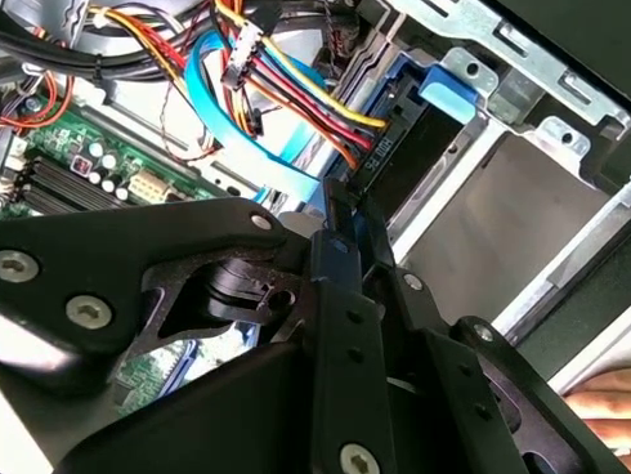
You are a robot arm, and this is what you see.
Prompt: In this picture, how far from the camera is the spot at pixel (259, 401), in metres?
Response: The spot at pixel (259, 401) sits about 0.076 m away.

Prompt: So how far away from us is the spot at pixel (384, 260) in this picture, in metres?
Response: Roughly 0.131 m from the viewpoint.

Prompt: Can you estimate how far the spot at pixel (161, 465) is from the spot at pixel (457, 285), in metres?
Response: About 0.216 m.

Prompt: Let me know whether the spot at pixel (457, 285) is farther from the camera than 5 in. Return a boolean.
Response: true

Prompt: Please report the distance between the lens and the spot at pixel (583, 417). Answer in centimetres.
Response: 37.8 cm or so.

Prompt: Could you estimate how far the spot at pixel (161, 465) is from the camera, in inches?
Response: 2.4 in, roughly.

